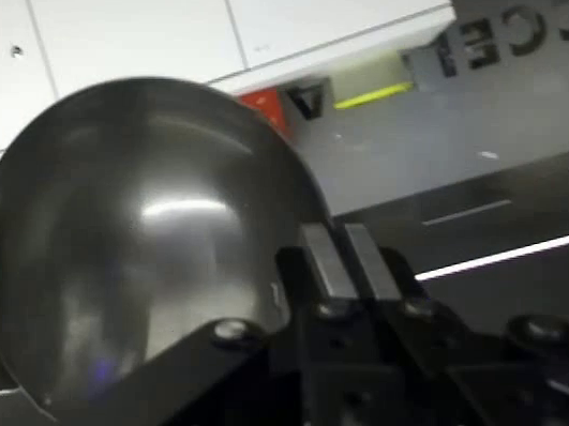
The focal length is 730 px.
Pixel column 475, row 213 is farther from the camera than pixel column 263, row 103 by 0.5 m.
From the camera's viewpoint, the closer of pixel column 5, row 131 and pixel column 439, row 166 is pixel column 5, row 131.
Looking at pixel column 272, row 77 and pixel column 369, row 133, the camera sits closer to pixel column 272, row 77.
The scene depth at pixel column 75, row 64 is 1.5 m.
The segment joining pixel column 5, row 131 and pixel column 75, row 64 has a length of 0.2 m.
